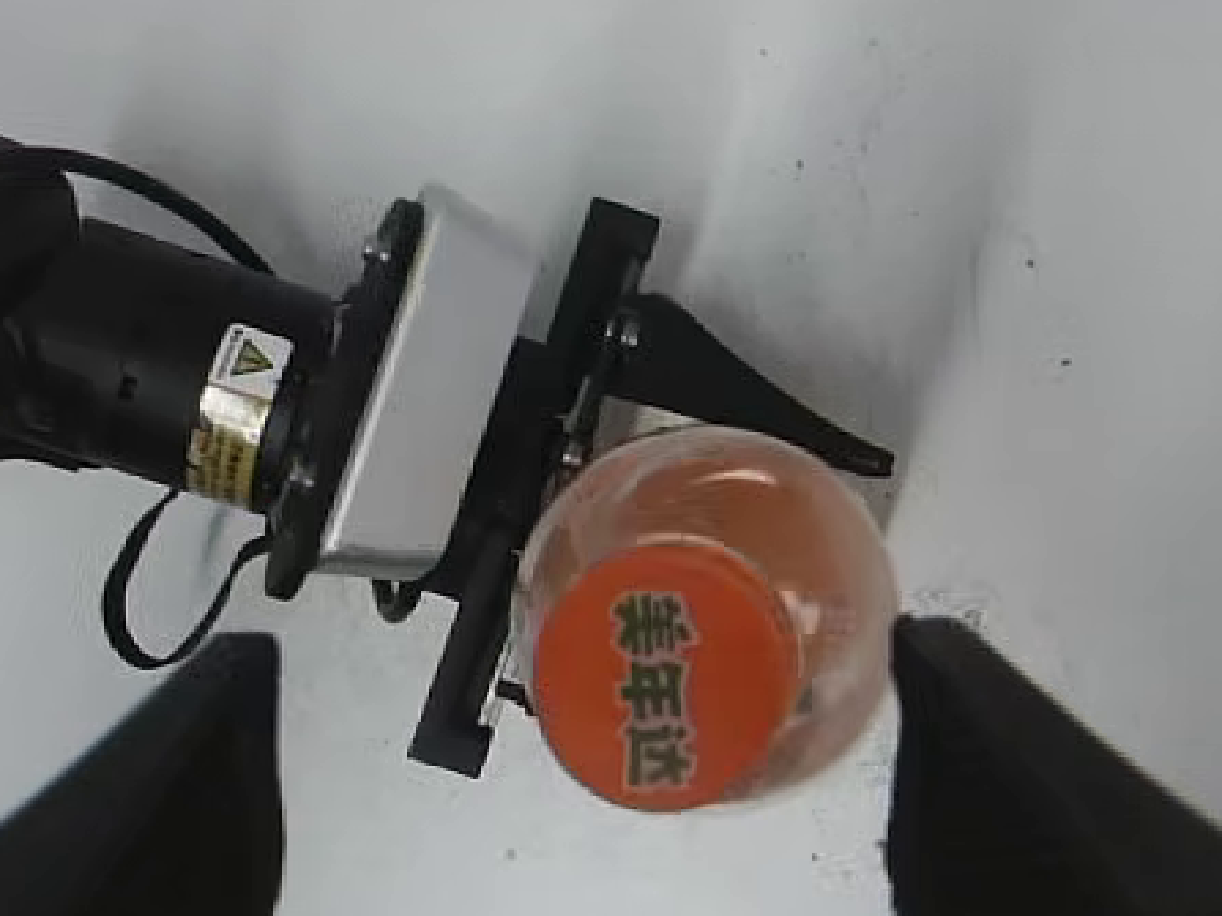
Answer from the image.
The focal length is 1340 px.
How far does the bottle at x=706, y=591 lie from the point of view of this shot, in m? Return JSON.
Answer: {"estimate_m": 0.15}
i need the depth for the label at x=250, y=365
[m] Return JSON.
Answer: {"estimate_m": 0.31}
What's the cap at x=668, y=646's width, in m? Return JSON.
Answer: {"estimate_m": 0.03}
